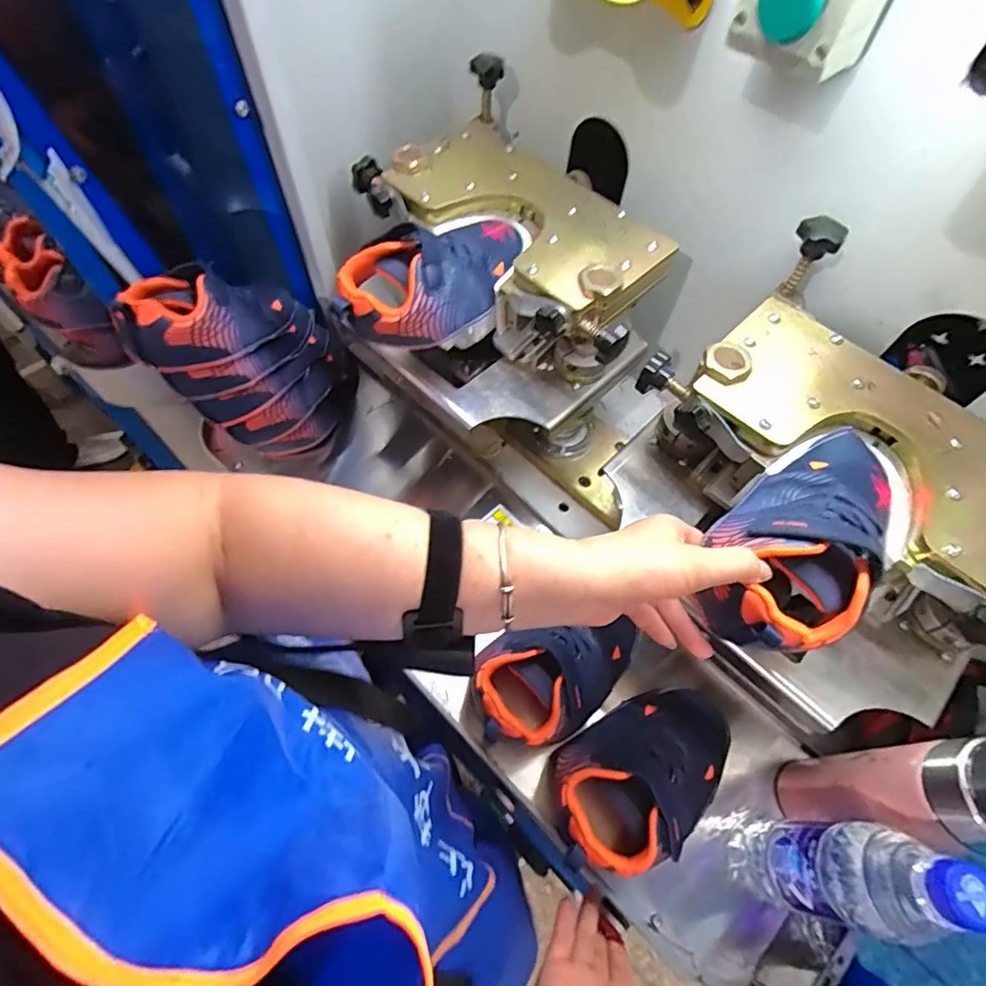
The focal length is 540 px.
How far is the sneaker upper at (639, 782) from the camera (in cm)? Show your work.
Endpoints: (640, 694), (639, 875)
Actual size: about 15.8 cm
Size in pixels = sqrt((640 - 639)^2 + (875 - 694)^2) = 181 px
Distance from the camera = focal length * actual size / size in pixels = 540 * 15.8 / 181 = 47.1 cm
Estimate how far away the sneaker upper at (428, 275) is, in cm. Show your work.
Endpoints: (337, 274), (506, 273)
Actual size: about 15.4 cm
Size in pixels = sqrt((506 - 337)^2 + (274 - 273)^2) = 169 px
Distance from the camera = focal length * actual size / size in pixels = 540 * 15.4 / 169 = 49.2 cm
